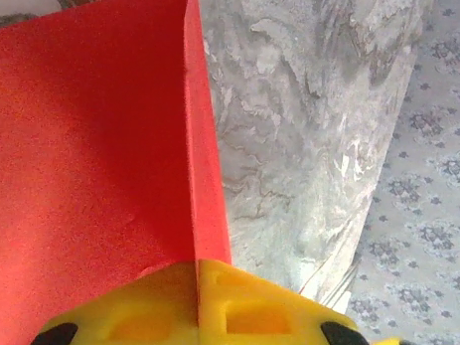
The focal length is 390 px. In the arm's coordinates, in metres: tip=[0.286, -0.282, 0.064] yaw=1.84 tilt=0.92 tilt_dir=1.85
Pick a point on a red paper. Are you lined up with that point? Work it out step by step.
Red paper: at (48, 144)
Spot straight below the gripper: (71, 210)
Gap right in the picture ≈ -0.004 m
Gap up in the picture ≈ 0.024 m
Picture right, in the arm's axes = (cos(yaw), sin(yaw)) = (cos(1.84), sin(1.84)) = (-0.266, 0.964)
Picture up, in the arm's axes = (-sin(yaw), cos(yaw)) = (-0.964, -0.266)
Move = gap right × picture right + gap up × picture up = -0.004 × (-0.266, 0.964) + 0.024 × (-0.964, -0.266) = (-0.022, -0.010) m
Target = tip + move = (0.286, -0.282) + (-0.022, -0.010) = (0.264, -0.292) m
Distance to move = √((-0.022)² + (-0.010)²) = 0.024 m
Lined up (within 0.02 m)? 0.024 ≥ 0.02, so no
